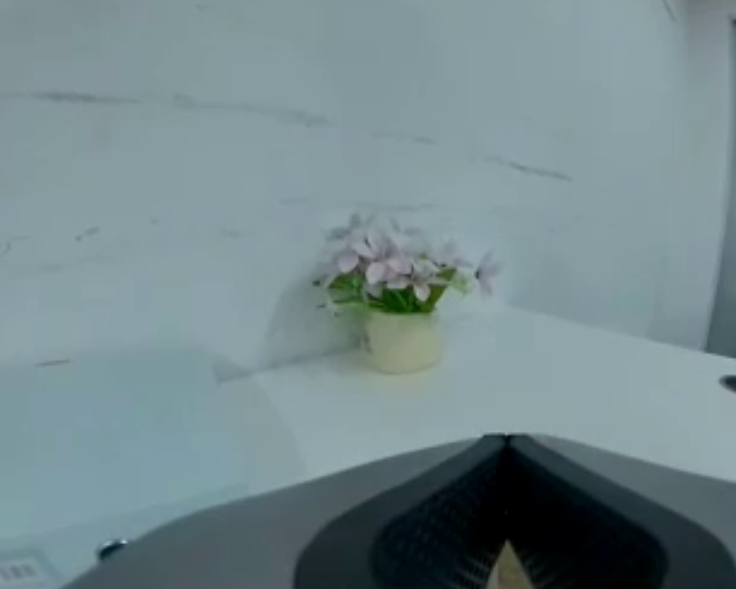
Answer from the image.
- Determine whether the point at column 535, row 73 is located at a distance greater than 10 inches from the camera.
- Yes
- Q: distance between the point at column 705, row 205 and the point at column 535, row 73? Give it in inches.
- 66.1 inches
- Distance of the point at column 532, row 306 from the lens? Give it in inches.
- 31.4 inches
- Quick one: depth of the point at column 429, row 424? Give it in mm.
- 355 millimeters
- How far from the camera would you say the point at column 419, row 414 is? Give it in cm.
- 37.4 centimeters
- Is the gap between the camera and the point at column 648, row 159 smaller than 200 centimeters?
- Yes
